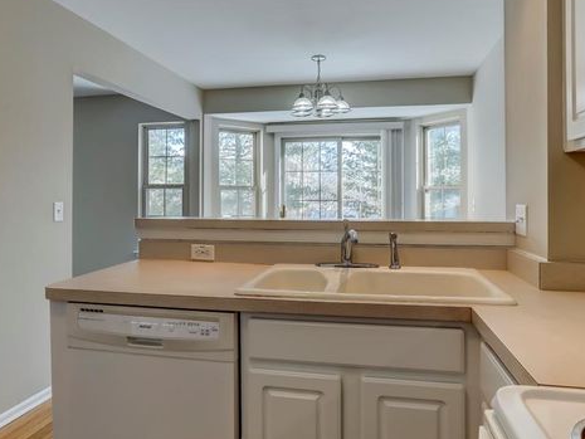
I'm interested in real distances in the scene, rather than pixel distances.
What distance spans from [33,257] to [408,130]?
417 centimetres

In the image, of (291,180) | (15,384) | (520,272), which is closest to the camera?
(520,272)

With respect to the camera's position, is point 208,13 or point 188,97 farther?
point 188,97

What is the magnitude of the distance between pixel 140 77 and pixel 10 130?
1.52 metres

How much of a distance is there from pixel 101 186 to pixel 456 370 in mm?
4498

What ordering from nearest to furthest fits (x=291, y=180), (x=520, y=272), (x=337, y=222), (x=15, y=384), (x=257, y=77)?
1. (x=520, y=272)
2. (x=337, y=222)
3. (x=15, y=384)
4. (x=257, y=77)
5. (x=291, y=180)

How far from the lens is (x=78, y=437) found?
136 centimetres

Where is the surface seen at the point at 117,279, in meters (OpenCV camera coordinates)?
(-0.62, 0.22, 1.53)

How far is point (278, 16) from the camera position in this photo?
123 inches

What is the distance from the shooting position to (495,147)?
374 cm

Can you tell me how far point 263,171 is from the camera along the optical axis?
5.49 m

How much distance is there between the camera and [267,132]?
5538 millimetres

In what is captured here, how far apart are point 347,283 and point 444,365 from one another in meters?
0.58

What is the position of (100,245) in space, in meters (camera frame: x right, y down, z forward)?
(-2.10, 0.29, 4.70)

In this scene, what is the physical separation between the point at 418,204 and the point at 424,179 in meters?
0.31

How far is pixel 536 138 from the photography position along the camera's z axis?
4.95ft

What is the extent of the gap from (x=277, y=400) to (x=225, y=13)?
2.71 m

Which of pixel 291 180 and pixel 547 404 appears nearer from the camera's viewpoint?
pixel 547 404

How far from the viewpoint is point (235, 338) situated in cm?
126

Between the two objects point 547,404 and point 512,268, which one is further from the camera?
point 512,268

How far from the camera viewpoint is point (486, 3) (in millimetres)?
2937

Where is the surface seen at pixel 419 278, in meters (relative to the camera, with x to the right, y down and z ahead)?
(0.48, 0.23, 1.64)

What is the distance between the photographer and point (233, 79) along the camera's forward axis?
183 inches
